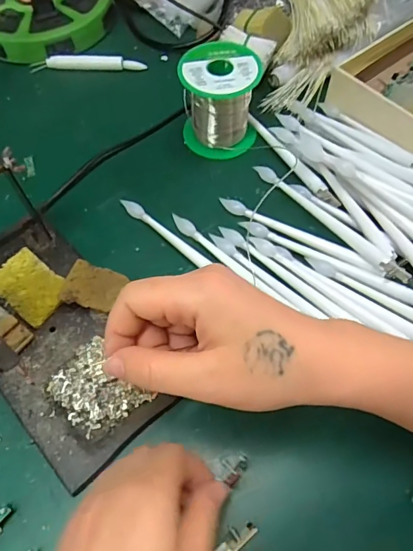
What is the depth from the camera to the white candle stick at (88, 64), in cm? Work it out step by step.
Edge pixels: (30, 66), (145, 64)
Actual span parallel to the image plane ≈ 12.2 cm
Apparent span = √((145 − 30)² + (66 − 64)²) = 115 px
Focal length ≈ 440 px
Distance = focal length × actual span ÷ apparent span = 440 × 12.2 ÷ 115 = 46.7 cm
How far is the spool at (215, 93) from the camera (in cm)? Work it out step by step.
Edge pixels: (219, 40), (219, 159)
Actual span parallel to the image plane ≈ 10.6 cm
Apparent span = 159 − 40 = 119 px
Distance = focal length × actual span ÷ apparent span = 440 × 10.6 ÷ 119 = 39.2 cm
